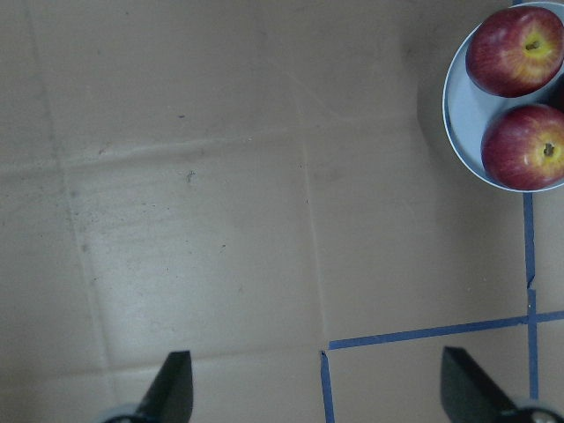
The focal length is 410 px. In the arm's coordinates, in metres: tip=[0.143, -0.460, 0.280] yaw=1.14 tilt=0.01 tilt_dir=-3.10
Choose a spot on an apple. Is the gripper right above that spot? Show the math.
Apple: at (523, 138)
Where the gripper would land: (297, 242)
Error right in the picture ≈ 0.202 m
Error up in the picture ≈ 0.102 m
Picture right, in the arm's axes = (cos(yaw), sin(yaw)) = (cos(1.14), sin(1.14)) = (0.418, 0.909)
Picture up, in the arm's axes = (-sin(yaw), cos(yaw)) = (-0.909, 0.418)
Move = error right × picture right + error up × picture up = 0.202 × (0.418, 0.909) + 0.102 × (-0.909, 0.418) = (-0.008, 0.226) m
New position = tip + move = (0.143, -0.460) + (-0.008, 0.226) = (0.135, -0.234) m
Distance to move = √((-0.008)² + 0.226²) = 0.226 m
Lined up (within 0.02 m)? 0.226 ≥ 0.02, so no
